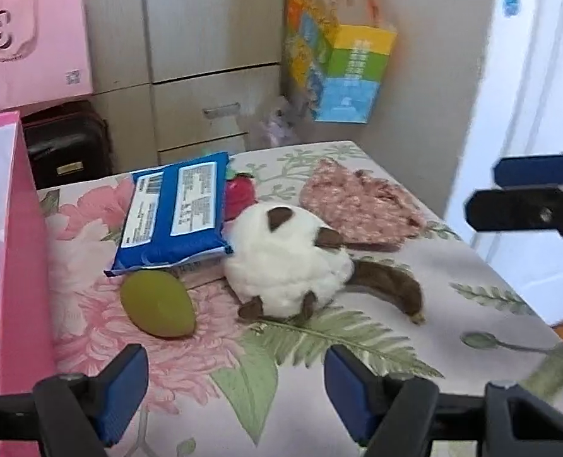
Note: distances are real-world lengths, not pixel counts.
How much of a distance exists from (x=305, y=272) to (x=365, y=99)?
0.615 m

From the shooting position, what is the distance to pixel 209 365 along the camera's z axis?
11.35 inches

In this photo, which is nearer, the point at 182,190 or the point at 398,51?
the point at 182,190

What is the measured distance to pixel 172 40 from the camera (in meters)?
1.028

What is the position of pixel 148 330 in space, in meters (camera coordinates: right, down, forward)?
(-0.086, 0.067, 0.295)

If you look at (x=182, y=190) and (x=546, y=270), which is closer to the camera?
(x=182, y=190)

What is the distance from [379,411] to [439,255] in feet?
1.023

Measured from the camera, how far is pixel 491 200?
0.185 meters

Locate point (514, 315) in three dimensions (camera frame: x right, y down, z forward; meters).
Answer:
(0.188, 0.067, 0.340)

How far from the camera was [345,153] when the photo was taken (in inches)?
20.76

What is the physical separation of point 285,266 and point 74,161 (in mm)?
694

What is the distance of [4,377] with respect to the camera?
5.74 inches

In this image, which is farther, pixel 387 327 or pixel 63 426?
pixel 387 327

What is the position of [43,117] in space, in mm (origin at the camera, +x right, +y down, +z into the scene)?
(-478, -232, 854)

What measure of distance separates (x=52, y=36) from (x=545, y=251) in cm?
110.2

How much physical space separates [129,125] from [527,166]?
3.360ft

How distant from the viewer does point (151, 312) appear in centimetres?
28.9

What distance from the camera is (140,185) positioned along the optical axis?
1.209ft

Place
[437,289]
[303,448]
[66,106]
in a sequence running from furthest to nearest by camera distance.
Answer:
[66,106]
[437,289]
[303,448]

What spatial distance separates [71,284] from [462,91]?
59.3 centimetres

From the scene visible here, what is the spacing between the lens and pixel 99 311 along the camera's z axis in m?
0.316

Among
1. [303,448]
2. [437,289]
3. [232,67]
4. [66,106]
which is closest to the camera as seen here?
[303,448]

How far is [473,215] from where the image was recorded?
0.193m
